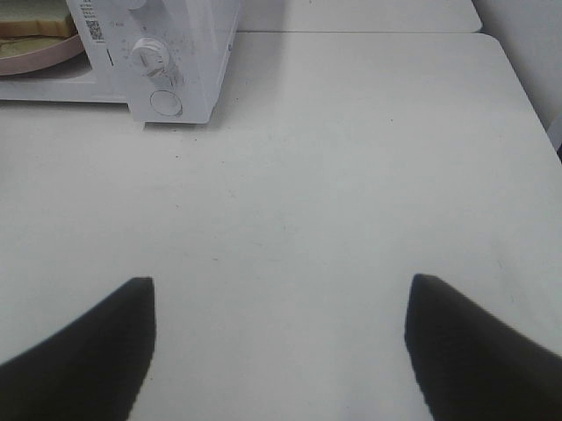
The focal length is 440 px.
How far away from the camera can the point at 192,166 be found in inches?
19.81

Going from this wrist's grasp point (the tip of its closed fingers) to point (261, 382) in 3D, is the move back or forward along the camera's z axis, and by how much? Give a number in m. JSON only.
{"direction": "forward", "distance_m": 0.221}

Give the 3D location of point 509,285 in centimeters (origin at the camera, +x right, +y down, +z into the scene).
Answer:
(20.3, 8.2, 39.3)

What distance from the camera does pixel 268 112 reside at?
0.56 m

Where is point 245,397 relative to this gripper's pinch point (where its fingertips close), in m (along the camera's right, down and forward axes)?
(-0.027, 0.124, 0.215)

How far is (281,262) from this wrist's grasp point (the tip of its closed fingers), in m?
0.29

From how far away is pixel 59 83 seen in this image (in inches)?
20.63

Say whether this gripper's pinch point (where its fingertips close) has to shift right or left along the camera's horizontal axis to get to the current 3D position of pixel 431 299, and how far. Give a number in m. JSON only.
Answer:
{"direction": "right", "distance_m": 0.036}

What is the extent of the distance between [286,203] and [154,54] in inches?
7.90

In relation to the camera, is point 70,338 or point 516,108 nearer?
point 70,338

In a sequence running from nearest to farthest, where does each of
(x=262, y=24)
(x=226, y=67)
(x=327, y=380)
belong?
(x=327, y=380), (x=226, y=67), (x=262, y=24)

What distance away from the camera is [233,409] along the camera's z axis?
330 millimetres

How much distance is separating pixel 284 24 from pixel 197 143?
0.981 feet

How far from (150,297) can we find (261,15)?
0.70 meters

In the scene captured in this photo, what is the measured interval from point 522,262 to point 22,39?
60.8 centimetres

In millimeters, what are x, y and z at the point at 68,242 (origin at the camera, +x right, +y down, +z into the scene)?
(-209, 48, 437)

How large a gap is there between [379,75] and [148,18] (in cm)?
32.3

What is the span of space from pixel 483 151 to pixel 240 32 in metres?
0.41

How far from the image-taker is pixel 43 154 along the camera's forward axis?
0.52 metres

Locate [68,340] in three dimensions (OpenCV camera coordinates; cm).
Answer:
(-4.0, 2.8, 8.4)

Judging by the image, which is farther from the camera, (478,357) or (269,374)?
(269,374)

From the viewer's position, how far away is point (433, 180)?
48.0 centimetres

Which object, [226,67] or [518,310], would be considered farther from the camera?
[226,67]

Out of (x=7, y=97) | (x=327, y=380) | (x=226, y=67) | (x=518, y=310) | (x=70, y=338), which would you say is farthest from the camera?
(x=226, y=67)

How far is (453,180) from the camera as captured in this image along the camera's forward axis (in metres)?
0.48

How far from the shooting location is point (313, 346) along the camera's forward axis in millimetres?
359

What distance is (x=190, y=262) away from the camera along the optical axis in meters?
0.42
